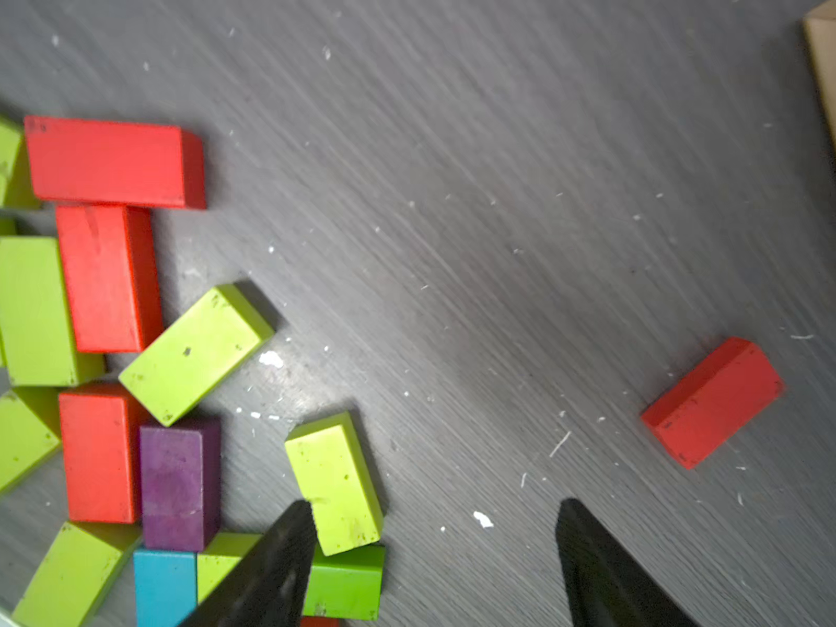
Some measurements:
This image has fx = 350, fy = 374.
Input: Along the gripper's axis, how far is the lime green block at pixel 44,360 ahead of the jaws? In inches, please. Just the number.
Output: 2.6
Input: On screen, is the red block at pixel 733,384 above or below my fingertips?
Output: above
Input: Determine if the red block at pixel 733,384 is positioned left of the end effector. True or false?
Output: false
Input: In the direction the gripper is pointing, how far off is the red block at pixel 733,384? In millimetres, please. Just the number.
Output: 75
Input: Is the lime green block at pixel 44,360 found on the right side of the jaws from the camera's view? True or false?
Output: false
